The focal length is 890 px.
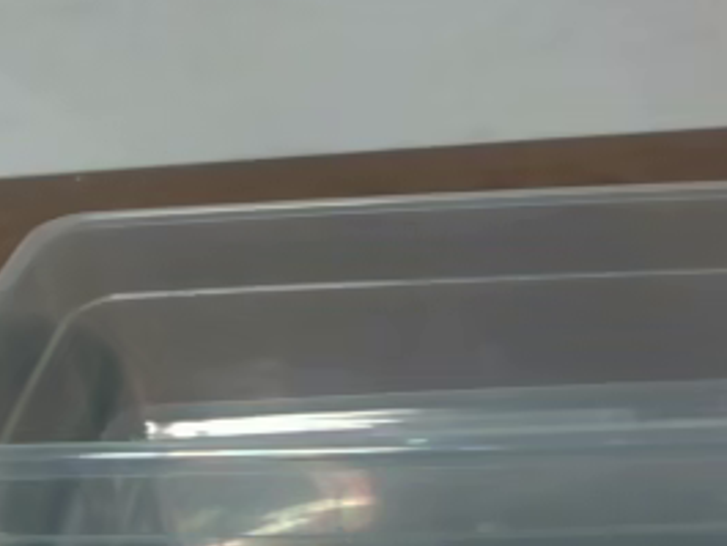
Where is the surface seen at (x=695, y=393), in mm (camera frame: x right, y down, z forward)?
(136, 50, 368)

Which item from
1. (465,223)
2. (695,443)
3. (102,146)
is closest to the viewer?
(695,443)

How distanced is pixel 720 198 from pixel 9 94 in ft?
1.56

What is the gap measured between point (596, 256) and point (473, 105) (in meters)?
0.32

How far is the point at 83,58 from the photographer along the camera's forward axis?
593mm

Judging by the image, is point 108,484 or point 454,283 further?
point 454,283

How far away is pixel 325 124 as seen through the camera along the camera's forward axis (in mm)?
629

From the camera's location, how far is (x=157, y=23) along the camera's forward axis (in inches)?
23.03

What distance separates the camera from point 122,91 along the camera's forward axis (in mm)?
607

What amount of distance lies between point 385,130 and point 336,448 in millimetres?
449

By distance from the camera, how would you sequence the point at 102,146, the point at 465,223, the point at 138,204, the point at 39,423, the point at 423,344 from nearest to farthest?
1. the point at 39,423
2. the point at 465,223
3. the point at 423,344
4. the point at 138,204
5. the point at 102,146

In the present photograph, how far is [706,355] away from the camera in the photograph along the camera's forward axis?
0.36m

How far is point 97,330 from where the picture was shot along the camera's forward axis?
0.34 metres

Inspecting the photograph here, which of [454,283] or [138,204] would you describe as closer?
[454,283]

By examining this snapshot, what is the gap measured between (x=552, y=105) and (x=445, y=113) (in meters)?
0.08

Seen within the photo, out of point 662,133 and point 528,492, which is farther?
point 662,133

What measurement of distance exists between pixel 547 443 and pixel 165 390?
20.0 centimetres

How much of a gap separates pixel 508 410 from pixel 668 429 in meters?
0.16

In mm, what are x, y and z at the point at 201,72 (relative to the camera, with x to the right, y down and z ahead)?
(-111, -136, 604)

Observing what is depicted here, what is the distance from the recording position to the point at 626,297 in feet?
1.13

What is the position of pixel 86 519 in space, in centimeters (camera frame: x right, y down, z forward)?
(-7.3, 6.5, 23.0)

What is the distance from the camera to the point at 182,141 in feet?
2.06

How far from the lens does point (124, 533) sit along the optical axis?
0.23 metres
